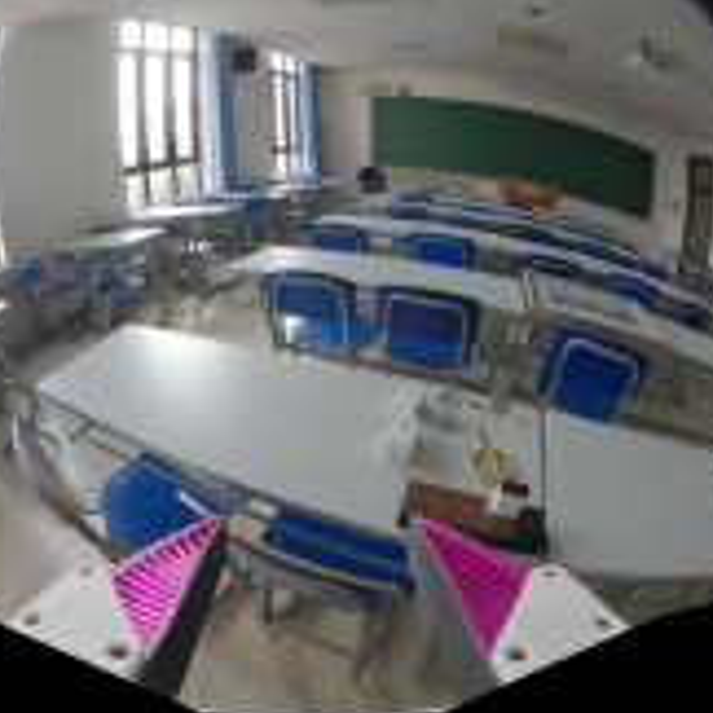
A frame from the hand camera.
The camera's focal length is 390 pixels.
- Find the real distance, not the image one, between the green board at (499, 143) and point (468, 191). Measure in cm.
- ~114 cm
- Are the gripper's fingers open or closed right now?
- Open
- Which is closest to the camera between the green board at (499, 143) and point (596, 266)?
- point (596, 266)
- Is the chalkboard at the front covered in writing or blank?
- It looks blank
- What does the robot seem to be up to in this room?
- Possibly handling items on a desk
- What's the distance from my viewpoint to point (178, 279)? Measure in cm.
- ~383 cm
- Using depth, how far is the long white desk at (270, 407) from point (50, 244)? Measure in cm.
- ~304 cm
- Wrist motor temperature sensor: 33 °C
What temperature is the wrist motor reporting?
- The wrist motor is reporting 33 °C.
